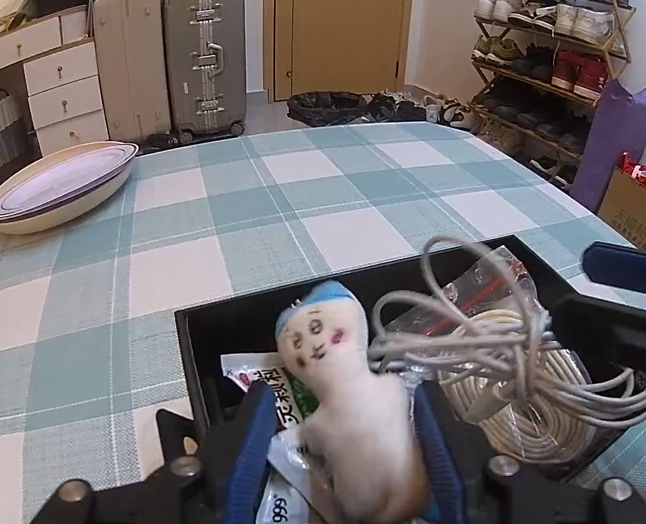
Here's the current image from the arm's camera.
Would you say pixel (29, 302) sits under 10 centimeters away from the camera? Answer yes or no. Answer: no
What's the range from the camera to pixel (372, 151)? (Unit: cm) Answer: approx. 47.6 centimeters
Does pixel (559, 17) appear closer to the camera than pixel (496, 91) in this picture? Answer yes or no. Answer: yes
